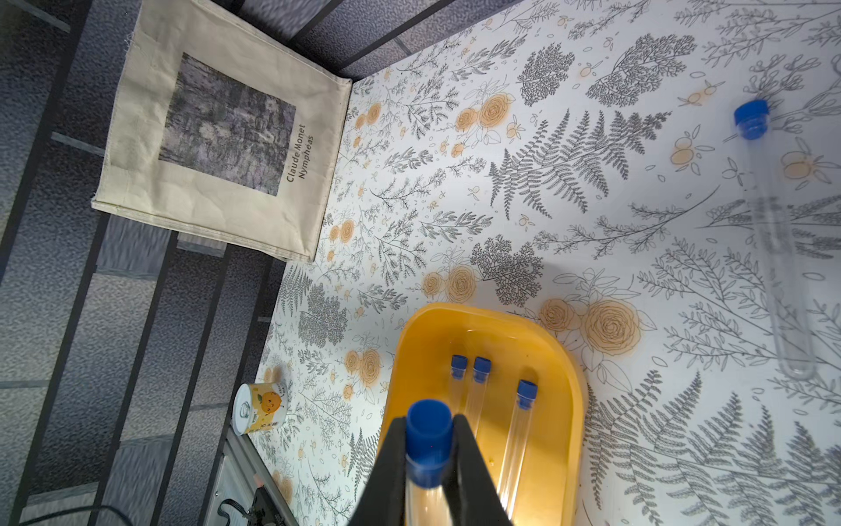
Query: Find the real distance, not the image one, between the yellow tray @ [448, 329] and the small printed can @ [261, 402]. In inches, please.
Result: 15.2 inches
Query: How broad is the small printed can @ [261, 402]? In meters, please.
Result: 0.090 meters
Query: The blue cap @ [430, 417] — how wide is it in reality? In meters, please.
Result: 0.013 meters
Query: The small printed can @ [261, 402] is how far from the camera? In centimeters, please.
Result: 49.0 centimeters
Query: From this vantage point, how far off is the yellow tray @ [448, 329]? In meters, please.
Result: 0.298 meters
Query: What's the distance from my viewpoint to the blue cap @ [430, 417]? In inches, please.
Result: 3.4 inches
